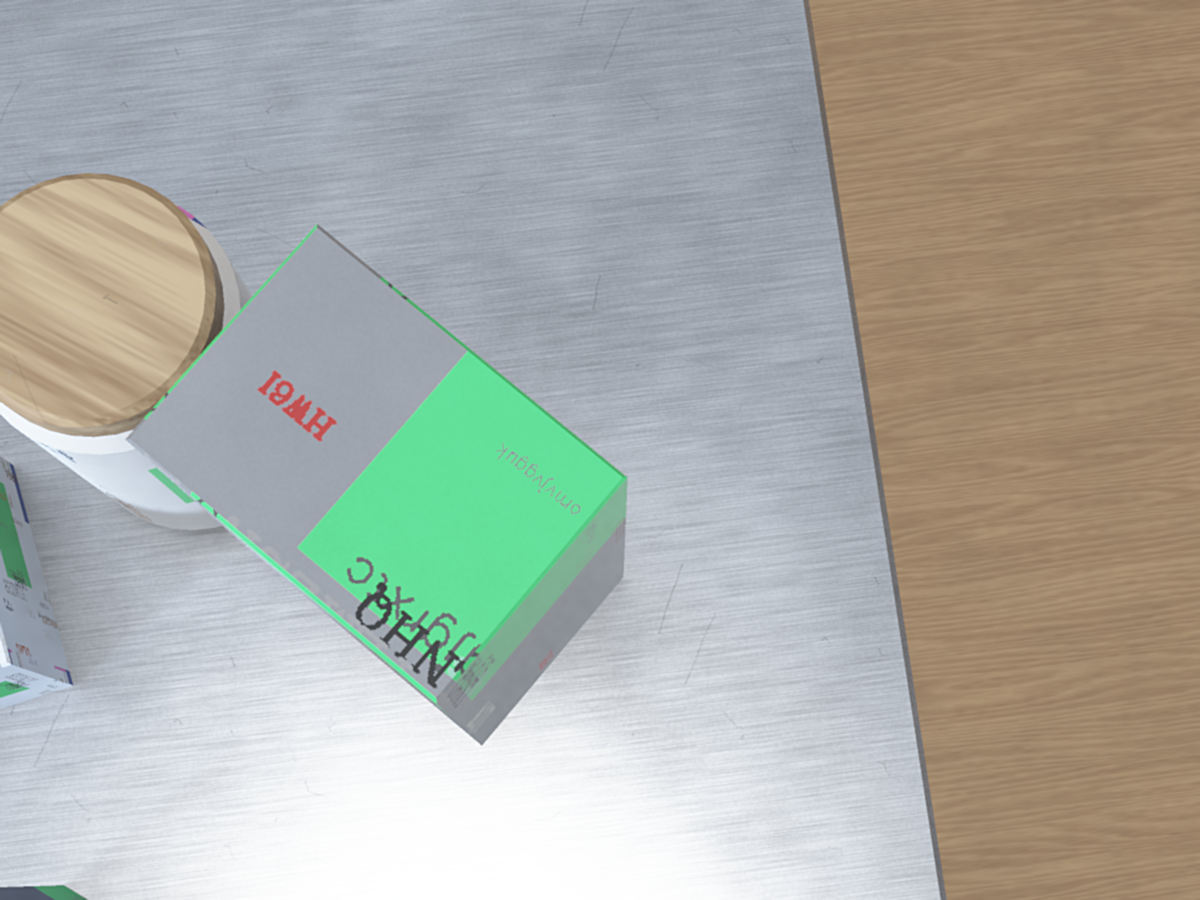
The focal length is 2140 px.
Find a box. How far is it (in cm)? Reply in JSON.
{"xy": [395, 482], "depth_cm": 44.9}
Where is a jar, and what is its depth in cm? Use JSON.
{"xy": [106, 326], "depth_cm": 47.7}
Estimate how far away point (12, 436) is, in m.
0.613
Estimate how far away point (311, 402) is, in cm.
45.3
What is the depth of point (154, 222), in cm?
48.1
